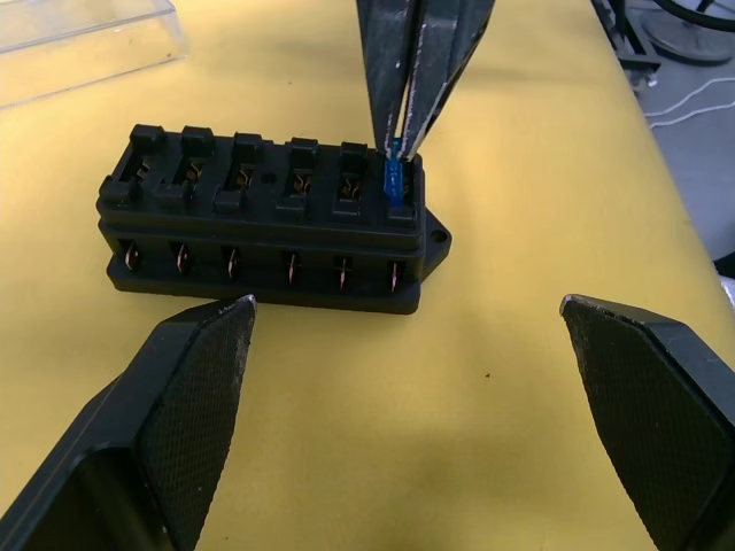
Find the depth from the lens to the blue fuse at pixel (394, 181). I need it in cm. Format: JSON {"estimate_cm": 11.8}
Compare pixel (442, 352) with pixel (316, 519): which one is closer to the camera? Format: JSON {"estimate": "pixel (316, 519)"}
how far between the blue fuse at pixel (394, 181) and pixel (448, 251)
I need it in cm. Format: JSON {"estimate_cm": 3.7}
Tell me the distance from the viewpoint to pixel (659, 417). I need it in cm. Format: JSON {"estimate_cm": 6.8}
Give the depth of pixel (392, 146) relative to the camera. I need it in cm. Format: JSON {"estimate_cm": 10.4}
